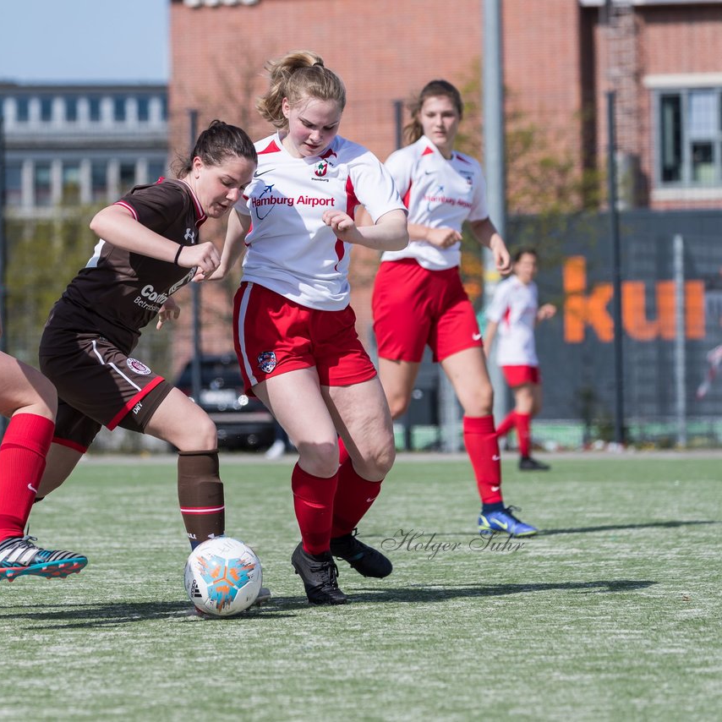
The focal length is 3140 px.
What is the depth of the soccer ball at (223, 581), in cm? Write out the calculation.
Edges: (223, 536), (223, 616)
Physical span ≈ 26.2 cm
Span in pixels = 616 − 536 = 80 px
Depth = focal length × physical span / span in pixels = 3140 × 26.2 / 80 = 1028.3 cm
